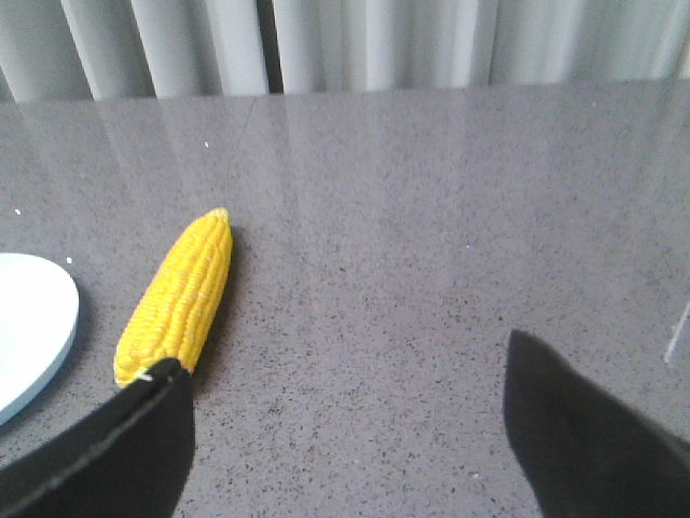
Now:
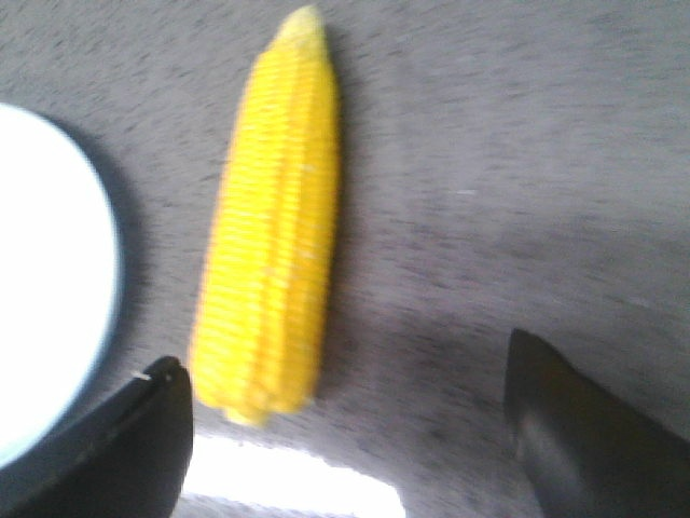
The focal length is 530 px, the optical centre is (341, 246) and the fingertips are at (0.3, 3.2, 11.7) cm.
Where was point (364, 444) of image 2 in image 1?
[223, 421]
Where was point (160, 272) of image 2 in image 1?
[99, 342]
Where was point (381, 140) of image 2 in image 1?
[258, 272]
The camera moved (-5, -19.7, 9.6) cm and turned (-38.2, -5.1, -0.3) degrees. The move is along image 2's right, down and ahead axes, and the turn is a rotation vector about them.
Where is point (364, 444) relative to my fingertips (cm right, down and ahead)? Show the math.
Match in image 1: (223, 421)
Lens distortion: small
With the camera's turn undone = (223, 421) rotated by (38.2, 5.1, 0.3) degrees = (272, 53)
Parallax in y = 53 - 444 = -391 px
Pixels from centre = 53 - 246 = -193 px
Depth = (focal length · move down - pixels from centre · move ahead) / parallax = (530 · (-19.7) - (-193) · 9.6) / (-391) = (-10441 - (-1852.8)) / (-391) = -8588.2 / (-391) = 22.0 cm
Right of the camera = (x - centre x) · depth / focal length = (364 - 341) · 22.0 / 530 = 1.0 cm
Down from the camera = (y - centre y) · depth / focal length = (444 - 246) · 22.0 / 530 = 8.2 cm
Offset = (right, down, depth) - fingertips = (1.0, 8.2, 22.0) - (0.3, 3.2, 11.7) = (0.7, 5.0, 10.3) cm
Would closing now pinch that exact spot? no
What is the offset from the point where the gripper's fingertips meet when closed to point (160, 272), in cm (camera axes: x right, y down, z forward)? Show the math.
Match in image 1: (99, 342)
Lens distortion: small
With the camera's turn undone = (99, 342) rotated by (38.2, 5.1, 0.3) degrees = (132, -33)
Parallax in y = -33 - 272 = -305 px
Pixels from centre = -33 - 246 = -279 px
Depth = (focal length · move down - pixels from centre · move ahead) / parallax = (530 · (-19.7) - (-279) · 9.6) / (-305) = (-10441 - (-2678.4)) / (-305) = -7762.6 / (-305) = 25.5 cm
Right of the camera = (x - centre x) · depth / focal length = (160 - 341) · 25.5 / 530 = -8.7 cm
Down from the camera = (y - centre y) · depth / focal length = (272 - 246) · 25.5 / 530 = 1.3 cm
Offset = (right, down, depth) - fingertips = (-8.7, 1.3, 25.5) - (0.3, 3.2, 11.7) = (-9.0, -1.9, 13.8) cm
Would closing now pinch that exact spot? no
